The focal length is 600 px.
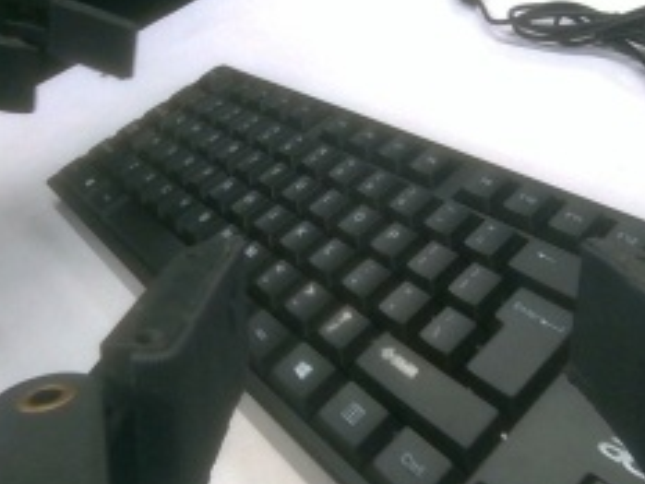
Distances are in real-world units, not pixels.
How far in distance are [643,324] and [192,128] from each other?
28.0cm

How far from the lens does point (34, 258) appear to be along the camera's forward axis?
1.033ft

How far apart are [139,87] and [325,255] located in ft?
0.906

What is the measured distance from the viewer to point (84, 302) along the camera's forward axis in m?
0.277

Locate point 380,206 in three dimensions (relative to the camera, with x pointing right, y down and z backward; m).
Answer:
(0.023, -0.014, -0.234)

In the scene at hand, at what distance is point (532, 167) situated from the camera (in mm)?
257

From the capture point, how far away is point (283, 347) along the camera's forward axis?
200mm

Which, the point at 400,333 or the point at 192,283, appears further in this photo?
the point at 400,333

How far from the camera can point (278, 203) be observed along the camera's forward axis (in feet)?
0.858

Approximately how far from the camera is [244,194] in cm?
26.8

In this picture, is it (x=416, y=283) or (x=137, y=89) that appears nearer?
(x=416, y=283)

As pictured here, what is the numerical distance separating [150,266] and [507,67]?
21.2 cm

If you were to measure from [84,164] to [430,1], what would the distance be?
25.1 cm

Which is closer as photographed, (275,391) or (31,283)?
(275,391)

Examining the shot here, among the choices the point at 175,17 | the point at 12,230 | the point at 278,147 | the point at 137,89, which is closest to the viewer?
the point at 278,147

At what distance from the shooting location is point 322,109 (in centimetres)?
29.8

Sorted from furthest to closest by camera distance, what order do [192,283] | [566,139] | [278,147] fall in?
1. [278,147]
2. [566,139]
3. [192,283]

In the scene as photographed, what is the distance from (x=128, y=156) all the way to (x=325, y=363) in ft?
0.629

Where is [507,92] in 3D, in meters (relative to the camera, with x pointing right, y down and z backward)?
(0.095, -0.077, -0.303)

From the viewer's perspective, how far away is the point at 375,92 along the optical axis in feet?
1.116

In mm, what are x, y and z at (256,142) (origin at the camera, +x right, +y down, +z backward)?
(-32, -49, -295)

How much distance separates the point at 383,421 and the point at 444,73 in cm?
22.9

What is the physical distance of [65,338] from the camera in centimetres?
26.2
